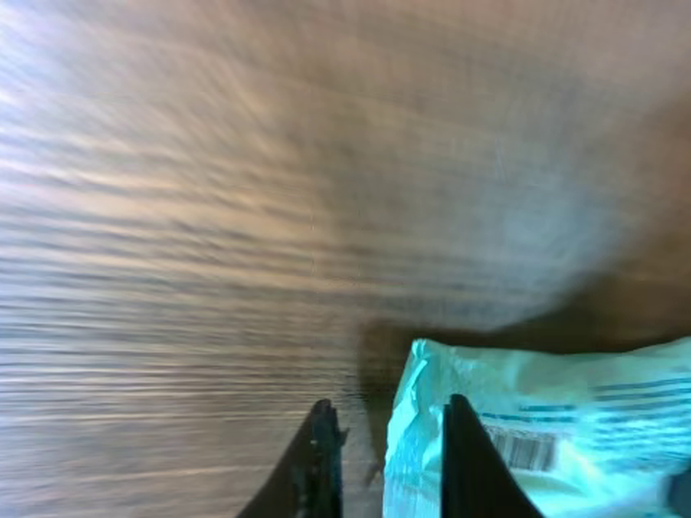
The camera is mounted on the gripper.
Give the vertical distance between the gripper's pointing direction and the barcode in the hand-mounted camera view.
0.8 in down.
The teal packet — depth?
4.6 in.
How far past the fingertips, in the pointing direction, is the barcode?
0.5 in.
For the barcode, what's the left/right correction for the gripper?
1.2 in to the right.
